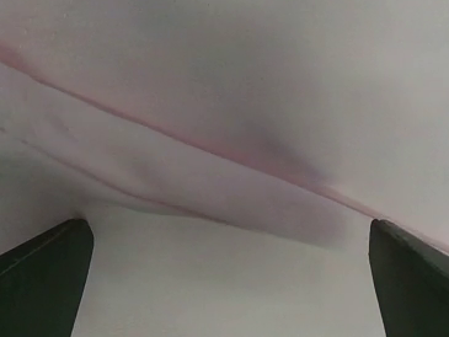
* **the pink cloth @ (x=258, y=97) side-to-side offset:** 1 centimeter right
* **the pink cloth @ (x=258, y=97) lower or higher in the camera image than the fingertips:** higher
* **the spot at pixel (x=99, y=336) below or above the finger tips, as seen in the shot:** below
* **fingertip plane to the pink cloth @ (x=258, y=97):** 3 centimeters
